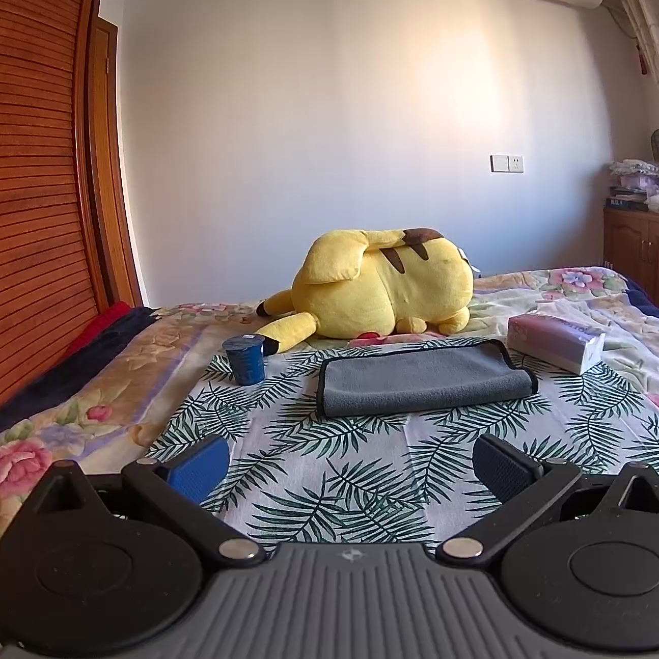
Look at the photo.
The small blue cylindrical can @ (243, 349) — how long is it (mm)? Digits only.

80

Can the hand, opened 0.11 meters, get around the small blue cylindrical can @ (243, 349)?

Yes.

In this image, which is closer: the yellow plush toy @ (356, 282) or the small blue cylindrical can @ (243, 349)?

small blue cylindrical can

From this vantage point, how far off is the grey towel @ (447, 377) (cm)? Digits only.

53.0

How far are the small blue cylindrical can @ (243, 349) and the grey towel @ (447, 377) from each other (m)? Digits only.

0.305

